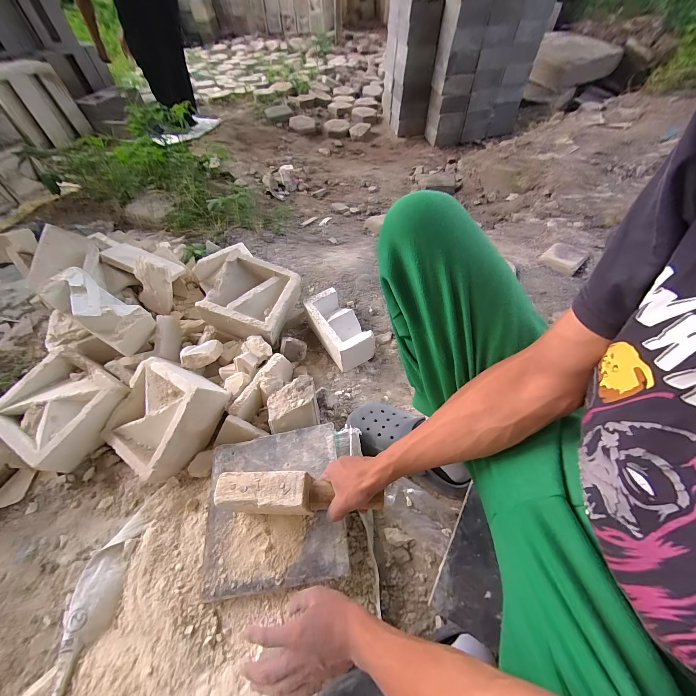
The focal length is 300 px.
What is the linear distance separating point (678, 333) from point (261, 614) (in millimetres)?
605

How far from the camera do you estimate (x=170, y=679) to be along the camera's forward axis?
0.415 m

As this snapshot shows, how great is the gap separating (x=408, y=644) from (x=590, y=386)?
30.0 centimetres

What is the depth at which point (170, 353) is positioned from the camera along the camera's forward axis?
2.432ft

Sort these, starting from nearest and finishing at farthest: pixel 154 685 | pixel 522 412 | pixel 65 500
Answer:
pixel 522 412
pixel 154 685
pixel 65 500

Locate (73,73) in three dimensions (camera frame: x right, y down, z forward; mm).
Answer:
(-1598, -1595, 1725)

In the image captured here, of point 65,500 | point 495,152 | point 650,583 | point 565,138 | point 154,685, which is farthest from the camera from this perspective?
point 495,152

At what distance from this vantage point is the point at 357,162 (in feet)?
6.988

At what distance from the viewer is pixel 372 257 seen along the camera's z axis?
3.463 ft

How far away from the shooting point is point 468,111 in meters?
2.095

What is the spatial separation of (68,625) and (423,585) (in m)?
0.568

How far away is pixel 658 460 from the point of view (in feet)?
0.687

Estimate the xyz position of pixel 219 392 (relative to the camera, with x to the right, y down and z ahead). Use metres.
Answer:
(-0.273, 0.095, 0.631)

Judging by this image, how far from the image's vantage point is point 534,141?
1.462 metres

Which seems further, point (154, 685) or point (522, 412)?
point (154, 685)

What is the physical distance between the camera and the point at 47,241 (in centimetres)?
73.0

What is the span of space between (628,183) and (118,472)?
1.917m

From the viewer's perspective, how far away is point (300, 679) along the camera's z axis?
1.162ft

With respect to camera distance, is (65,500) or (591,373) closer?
(591,373)

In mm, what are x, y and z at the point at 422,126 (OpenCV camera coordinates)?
(572, -1709, 2283)

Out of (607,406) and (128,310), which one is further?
(128,310)

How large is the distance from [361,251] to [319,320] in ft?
1.515

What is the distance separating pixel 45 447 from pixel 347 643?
646 mm
